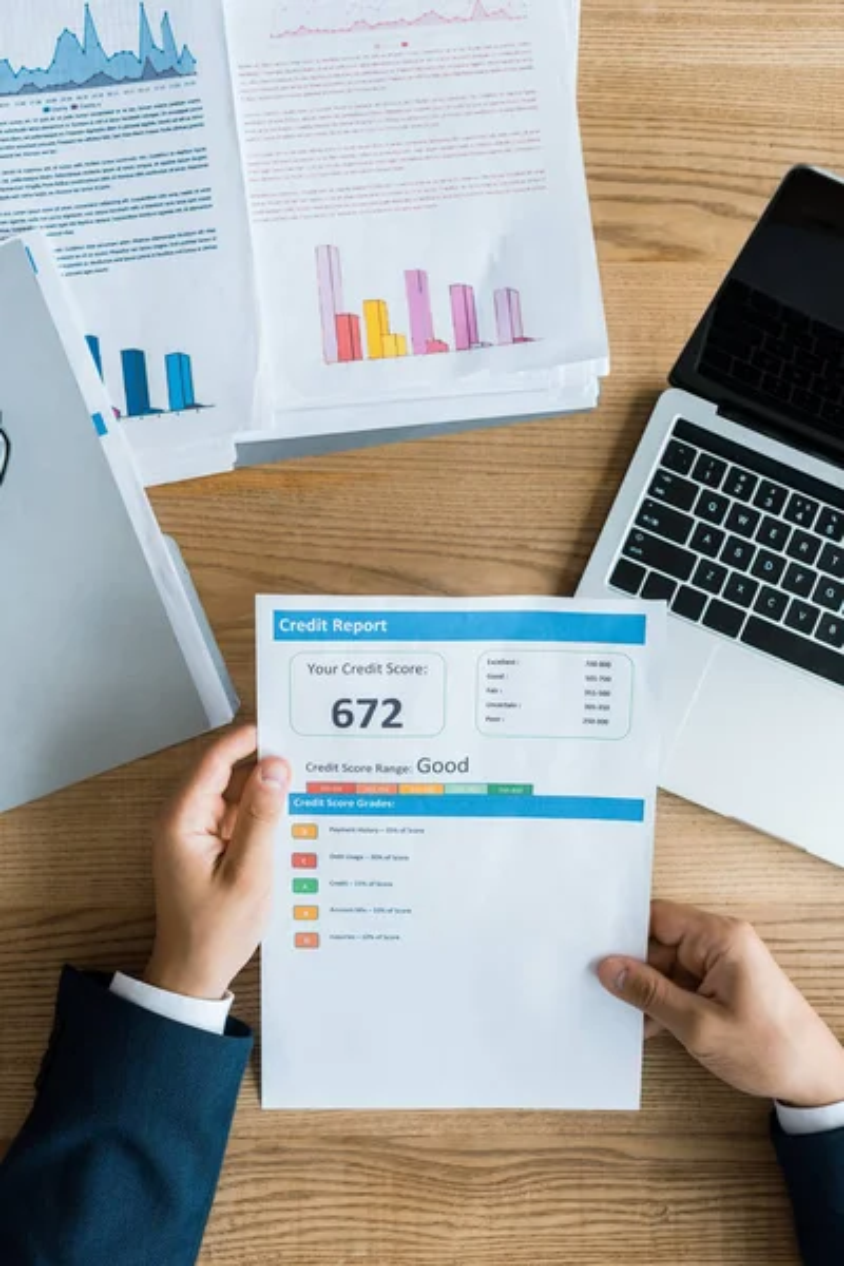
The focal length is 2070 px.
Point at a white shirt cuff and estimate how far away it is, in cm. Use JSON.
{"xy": [174, 1005], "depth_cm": 118.2}
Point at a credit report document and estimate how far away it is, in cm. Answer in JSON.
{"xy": [456, 847], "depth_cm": 120.8}
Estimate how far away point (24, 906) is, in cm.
121.8
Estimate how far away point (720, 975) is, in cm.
119.3
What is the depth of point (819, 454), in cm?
122.3
